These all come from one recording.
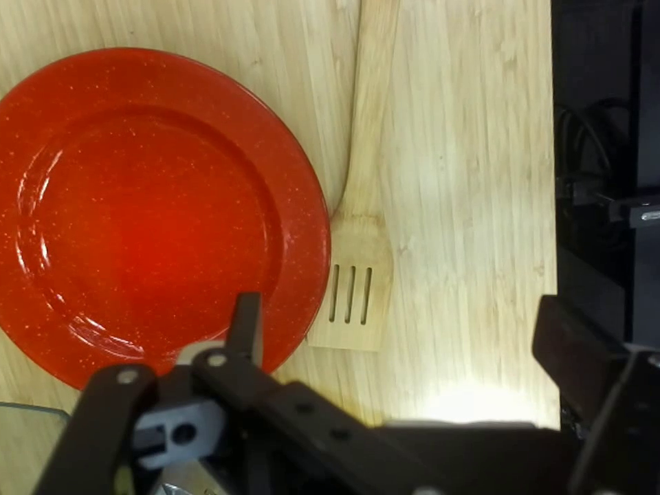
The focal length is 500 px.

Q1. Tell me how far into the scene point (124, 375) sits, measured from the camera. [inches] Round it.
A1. 4 inches

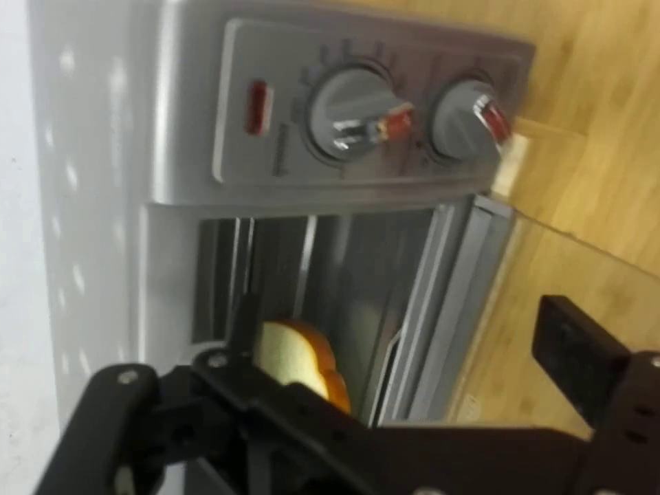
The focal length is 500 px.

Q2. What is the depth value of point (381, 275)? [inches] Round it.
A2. 14 inches

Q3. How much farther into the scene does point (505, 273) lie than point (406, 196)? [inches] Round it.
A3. 5 inches

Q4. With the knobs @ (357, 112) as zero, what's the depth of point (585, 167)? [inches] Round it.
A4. 5 inches

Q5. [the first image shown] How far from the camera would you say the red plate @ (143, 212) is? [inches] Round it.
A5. 14 inches

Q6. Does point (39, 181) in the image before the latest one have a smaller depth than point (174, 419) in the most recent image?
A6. no

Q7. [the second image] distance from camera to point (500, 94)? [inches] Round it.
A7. 9 inches

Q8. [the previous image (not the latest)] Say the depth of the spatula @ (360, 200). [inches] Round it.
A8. 14 inches

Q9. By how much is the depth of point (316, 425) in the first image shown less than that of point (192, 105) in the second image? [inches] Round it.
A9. 4 inches

